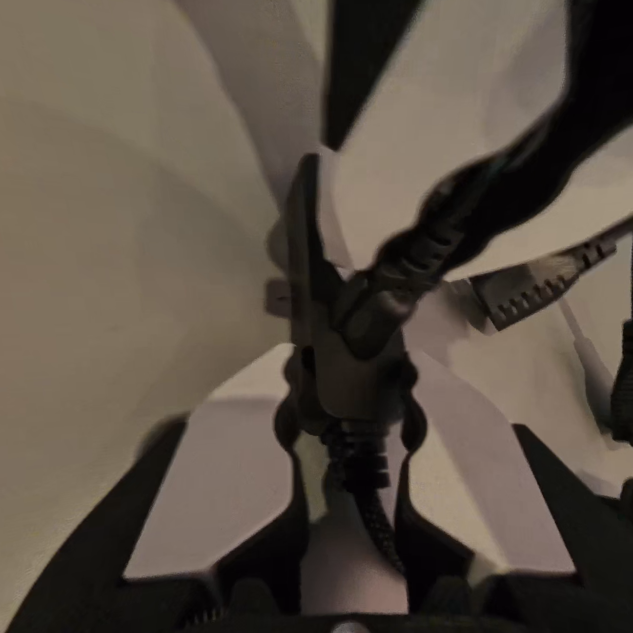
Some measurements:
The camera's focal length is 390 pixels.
What is the range offset of the dark connector block @ (334, 371) behind the spot at (169, 447), in cm?
=> Around 4.4 cm, I think.
Is the spot at (22, 20) further back in the scene than the spot at (330, 366)?
=> yes
Straight-line distance, the spot at (22, 20) to the dark connector block @ (334, 371), in cm?
=> Best guess: 20.3 cm.
Could you estimate how far the spot at (255, 13) is from the camera, in cm?
=> It's 26.0 cm away.
Estimate depth: the spot at (31, 77). I need it in cm.
=> That's 18.9 cm.
